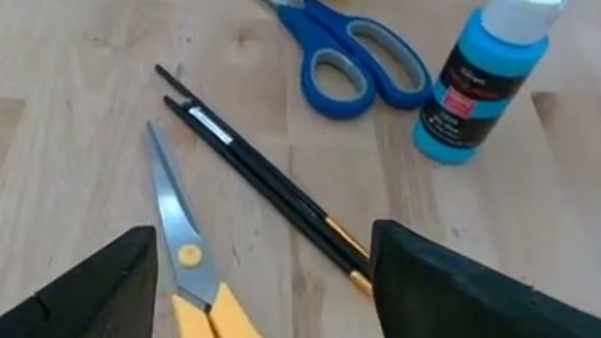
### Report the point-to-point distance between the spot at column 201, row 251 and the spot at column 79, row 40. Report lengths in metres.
approximately 0.16 metres

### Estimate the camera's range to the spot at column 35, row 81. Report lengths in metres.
approximately 0.28 metres

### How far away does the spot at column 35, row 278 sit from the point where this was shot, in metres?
approximately 0.22 metres

